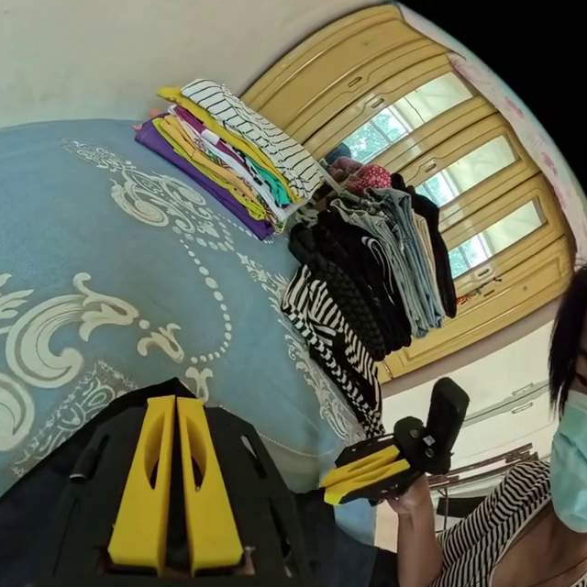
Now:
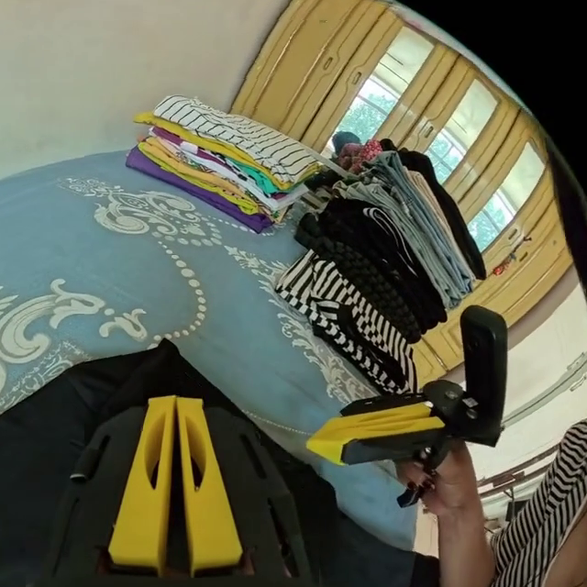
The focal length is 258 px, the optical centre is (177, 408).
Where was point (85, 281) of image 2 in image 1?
[112, 279]
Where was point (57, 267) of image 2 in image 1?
[77, 256]
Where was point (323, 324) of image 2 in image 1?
[320, 348]
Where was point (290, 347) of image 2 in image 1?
[294, 370]
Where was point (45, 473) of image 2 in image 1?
hidden
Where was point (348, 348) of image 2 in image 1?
[336, 372]
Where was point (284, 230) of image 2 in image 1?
[280, 238]
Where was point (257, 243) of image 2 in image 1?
[261, 251]
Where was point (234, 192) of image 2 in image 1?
[245, 193]
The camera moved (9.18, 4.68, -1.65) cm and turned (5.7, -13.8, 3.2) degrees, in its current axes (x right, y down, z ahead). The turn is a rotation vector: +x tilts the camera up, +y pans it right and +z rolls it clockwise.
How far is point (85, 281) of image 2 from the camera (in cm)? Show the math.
Match in image 1: (112, 279)
Lens distortion: too large to triangulate
Depth by eye ≈ 25.8 cm
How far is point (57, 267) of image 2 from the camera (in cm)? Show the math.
Match in image 1: (77, 256)
Lens distortion: too large to triangulate
Depth by eye ≈ 25.4 cm
